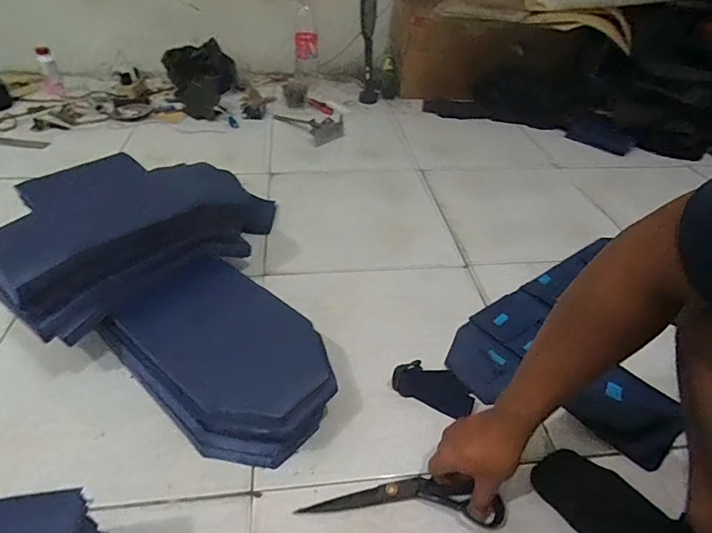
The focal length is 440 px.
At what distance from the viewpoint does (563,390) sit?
0.426 m

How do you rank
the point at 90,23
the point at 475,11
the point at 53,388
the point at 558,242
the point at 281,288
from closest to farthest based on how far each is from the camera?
1. the point at 53,388
2. the point at 281,288
3. the point at 558,242
4. the point at 475,11
5. the point at 90,23

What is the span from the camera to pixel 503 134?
4.711 feet

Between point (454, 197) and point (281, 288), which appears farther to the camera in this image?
point (454, 197)

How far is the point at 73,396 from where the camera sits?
0.630 meters

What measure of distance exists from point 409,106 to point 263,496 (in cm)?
128.3

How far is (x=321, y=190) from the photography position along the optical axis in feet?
3.528

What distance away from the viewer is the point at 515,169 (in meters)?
1.267

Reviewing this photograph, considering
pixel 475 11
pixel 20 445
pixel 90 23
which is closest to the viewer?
pixel 20 445

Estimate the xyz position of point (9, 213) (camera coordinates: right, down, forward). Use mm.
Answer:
(-688, -105, 883)

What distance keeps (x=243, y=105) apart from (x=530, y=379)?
4.237 ft

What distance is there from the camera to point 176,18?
1568 mm

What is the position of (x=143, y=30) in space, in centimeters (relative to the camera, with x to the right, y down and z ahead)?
(-76.6, -85.3, 160.4)

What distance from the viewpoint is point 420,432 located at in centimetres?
60.9

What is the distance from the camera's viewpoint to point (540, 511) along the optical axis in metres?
0.537

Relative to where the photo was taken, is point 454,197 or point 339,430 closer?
point 339,430

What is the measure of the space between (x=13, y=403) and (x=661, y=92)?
5.737 ft

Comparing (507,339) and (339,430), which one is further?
(507,339)

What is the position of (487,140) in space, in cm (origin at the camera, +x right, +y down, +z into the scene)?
(40.9, -39.1, 137.9)

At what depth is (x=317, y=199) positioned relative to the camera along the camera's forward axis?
1.040m

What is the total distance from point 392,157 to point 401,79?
0.590m

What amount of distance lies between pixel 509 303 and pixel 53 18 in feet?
5.839

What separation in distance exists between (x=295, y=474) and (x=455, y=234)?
61.9cm
